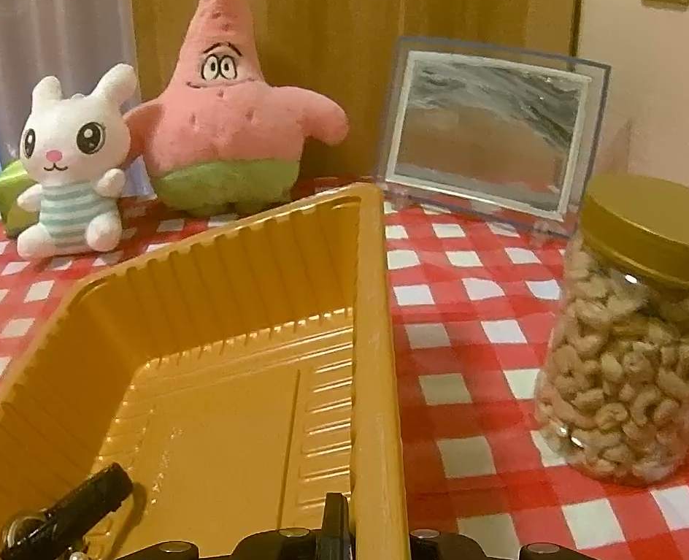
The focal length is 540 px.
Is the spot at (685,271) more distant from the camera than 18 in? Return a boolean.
False

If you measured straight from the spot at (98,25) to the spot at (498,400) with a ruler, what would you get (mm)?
1430 mm.

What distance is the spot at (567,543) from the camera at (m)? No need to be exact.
0.21 m.

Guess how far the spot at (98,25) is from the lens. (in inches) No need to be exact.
49 in.

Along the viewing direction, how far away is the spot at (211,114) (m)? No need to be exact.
0.47 m.

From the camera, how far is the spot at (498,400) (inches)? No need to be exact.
12 in.

